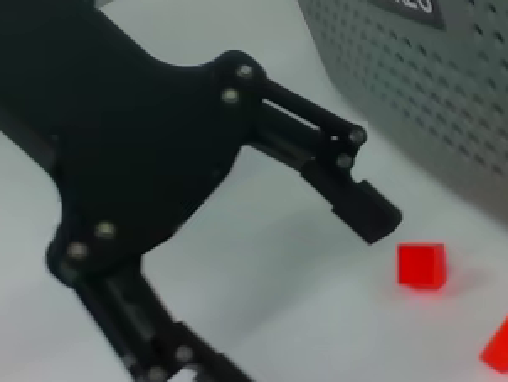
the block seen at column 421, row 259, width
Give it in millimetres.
18

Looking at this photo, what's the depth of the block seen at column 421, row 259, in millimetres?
386

